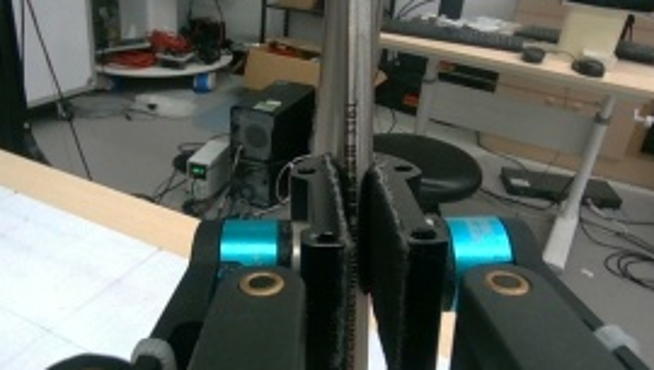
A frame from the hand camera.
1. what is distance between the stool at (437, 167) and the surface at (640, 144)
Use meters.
1.561 meters.
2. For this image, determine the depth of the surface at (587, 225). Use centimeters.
198.5 centimeters.
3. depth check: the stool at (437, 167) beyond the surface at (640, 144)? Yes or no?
No.
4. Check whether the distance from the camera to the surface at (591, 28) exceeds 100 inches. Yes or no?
No.
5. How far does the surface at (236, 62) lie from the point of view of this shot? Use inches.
127.5 inches.
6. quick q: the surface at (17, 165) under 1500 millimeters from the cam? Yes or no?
Yes.
